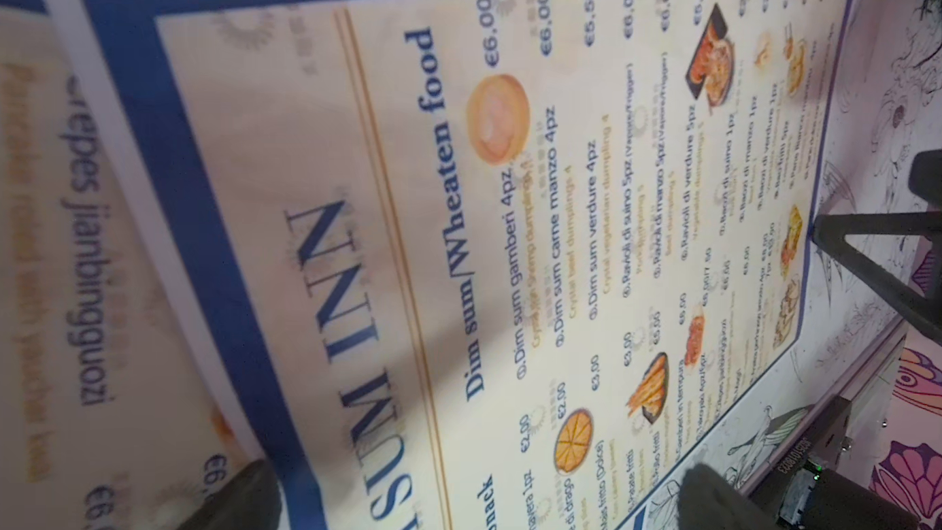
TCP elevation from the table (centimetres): 2.8
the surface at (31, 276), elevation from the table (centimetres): 0.0
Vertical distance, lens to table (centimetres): 9.1
